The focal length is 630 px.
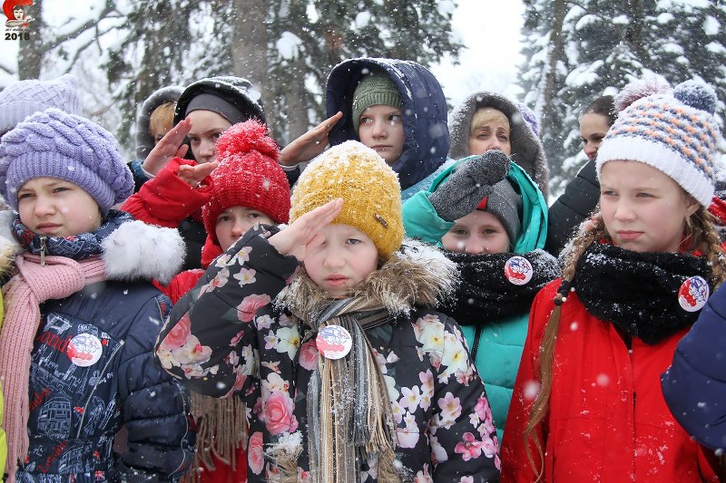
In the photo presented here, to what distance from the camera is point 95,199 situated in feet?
9.20

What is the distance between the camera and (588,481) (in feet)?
7.44

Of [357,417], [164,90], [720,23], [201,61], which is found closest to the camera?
[357,417]

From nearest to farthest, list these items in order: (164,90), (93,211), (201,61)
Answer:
(93,211) < (164,90) < (201,61)

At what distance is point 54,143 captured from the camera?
2.69m

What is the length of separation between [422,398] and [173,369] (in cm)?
88

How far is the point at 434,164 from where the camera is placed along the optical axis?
3715 millimetres

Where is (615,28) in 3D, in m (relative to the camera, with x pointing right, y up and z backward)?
(4.98, 4.20, -12.48)

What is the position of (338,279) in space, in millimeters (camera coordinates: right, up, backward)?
(-95, -146, -2420)

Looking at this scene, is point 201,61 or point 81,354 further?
point 201,61

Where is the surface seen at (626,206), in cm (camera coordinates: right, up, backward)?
(98, 13, -235)

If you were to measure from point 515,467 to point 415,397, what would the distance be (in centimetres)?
55

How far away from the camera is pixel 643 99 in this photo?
2559 millimetres

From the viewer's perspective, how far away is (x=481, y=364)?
296 centimetres

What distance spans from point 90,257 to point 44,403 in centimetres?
60

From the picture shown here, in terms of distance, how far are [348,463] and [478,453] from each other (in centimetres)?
47

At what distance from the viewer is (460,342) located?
94.6 inches

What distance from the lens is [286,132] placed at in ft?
31.0

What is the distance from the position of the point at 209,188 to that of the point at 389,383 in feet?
5.34

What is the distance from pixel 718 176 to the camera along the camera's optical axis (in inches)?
111

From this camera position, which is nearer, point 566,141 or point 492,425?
point 492,425

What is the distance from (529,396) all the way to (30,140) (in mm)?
2313

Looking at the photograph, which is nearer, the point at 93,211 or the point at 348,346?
the point at 348,346
